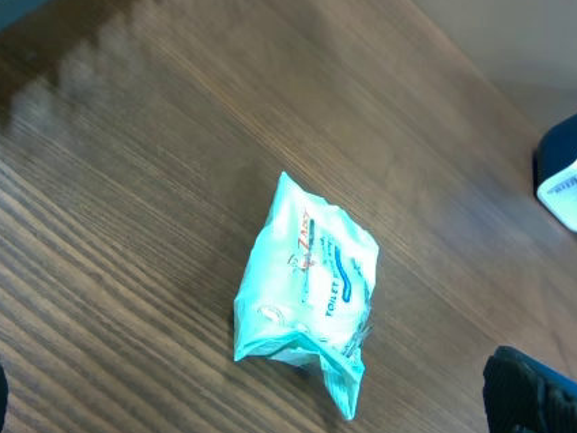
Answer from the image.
> What's the depth to the teal packet?
A. 46.0 cm
B. 21.1 cm
B
> The teal packet on the left side of the tool?
A. Yes
B. No
B
